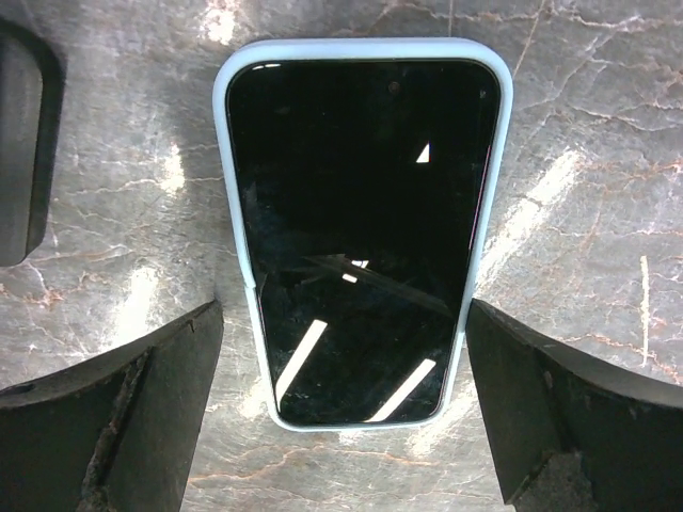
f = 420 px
I need to line up with the phone at pixel (361, 144). How far sideways, in mm? Number only. Count right as positive.
Answer: 5
